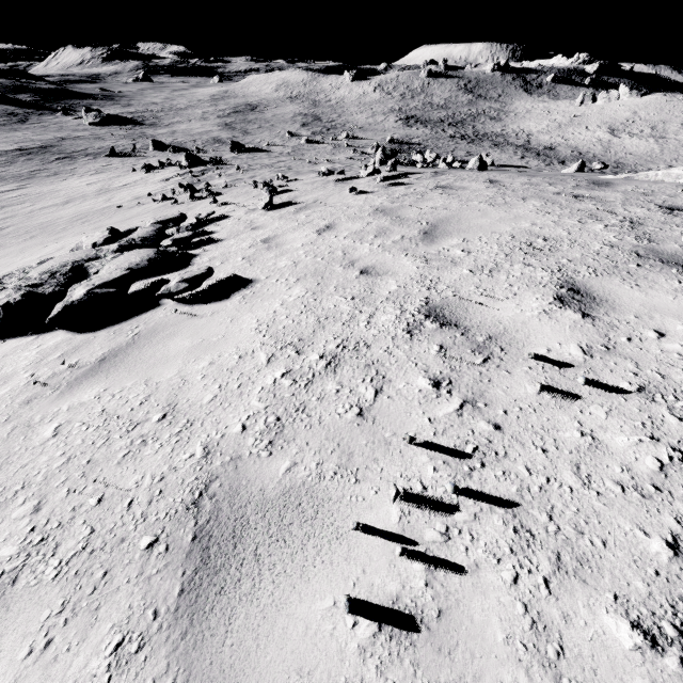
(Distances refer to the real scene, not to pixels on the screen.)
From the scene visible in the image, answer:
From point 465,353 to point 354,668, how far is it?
177 centimetres

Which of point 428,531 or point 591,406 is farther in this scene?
point 591,406

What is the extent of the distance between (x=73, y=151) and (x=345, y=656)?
2330 inches

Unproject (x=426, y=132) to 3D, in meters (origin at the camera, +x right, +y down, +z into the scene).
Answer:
(14.11, -34.71, 56.81)

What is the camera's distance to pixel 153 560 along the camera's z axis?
60.7 inches

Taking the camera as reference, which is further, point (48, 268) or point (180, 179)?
point (180, 179)

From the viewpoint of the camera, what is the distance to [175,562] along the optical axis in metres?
1.51

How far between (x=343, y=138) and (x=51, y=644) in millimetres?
57833

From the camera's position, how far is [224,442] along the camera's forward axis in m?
2.09

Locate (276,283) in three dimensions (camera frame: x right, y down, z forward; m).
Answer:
(-0.80, -0.72, 4.22)

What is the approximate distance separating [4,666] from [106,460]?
100 centimetres

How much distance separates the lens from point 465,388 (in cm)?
206

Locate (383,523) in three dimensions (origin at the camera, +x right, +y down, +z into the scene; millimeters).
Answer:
(182, 787, 1478)

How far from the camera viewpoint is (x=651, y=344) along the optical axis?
2131 mm

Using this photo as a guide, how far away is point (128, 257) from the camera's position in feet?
19.1

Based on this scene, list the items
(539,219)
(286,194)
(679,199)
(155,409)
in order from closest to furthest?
(155,409)
(539,219)
(679,199)
(286,194)

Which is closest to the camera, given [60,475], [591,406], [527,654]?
[527,654]

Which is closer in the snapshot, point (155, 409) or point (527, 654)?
point (527, 654)

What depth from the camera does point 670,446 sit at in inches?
60.4

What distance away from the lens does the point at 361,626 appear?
46.8 inches

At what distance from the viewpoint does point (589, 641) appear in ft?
3.43

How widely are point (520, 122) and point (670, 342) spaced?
82856 mm

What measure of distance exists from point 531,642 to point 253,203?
1009 cm
